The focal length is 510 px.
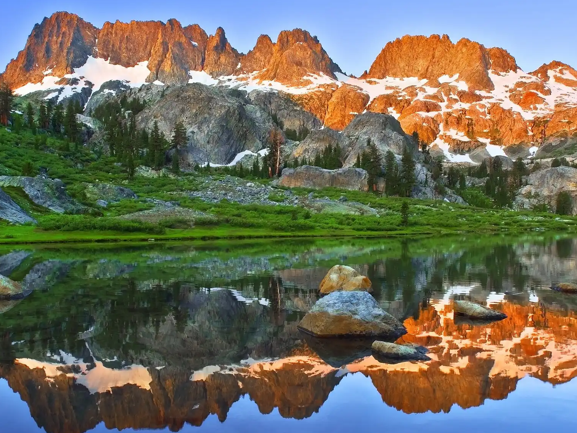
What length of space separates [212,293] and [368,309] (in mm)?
12168

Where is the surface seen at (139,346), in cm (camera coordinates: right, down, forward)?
(-565, 495, 1909)

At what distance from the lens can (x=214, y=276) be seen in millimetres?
38801

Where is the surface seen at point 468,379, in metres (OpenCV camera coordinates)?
(5.59, 5.09, 15.90)

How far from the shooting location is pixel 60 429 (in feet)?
40.1

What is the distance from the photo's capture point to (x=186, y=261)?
1946 inches

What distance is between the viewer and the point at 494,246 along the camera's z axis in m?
71.3

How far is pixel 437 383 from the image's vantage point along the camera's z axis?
15472 millimetres

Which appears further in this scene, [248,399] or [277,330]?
[277,330]

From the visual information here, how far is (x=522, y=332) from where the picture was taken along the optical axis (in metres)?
21.6

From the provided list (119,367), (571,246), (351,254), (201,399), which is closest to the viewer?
(201,399)

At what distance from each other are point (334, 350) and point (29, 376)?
10.5 metres

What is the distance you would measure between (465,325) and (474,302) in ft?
18.5

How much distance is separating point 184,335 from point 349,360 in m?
7.14

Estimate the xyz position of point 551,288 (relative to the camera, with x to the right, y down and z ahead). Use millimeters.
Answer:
(17044, 4666, 33357)

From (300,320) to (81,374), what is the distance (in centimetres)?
1062

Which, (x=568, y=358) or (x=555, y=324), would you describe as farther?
(x=555, y=324)

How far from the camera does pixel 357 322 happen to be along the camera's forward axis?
21.2m

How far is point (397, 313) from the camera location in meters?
25.7

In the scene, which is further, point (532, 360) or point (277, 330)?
point (277, 330)

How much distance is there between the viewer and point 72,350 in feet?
60.3

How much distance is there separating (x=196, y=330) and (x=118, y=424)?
9.11 m

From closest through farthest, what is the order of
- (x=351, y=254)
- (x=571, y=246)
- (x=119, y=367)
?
(x=119, y=367) < (x=351, y=254) < (x=571, y=246)
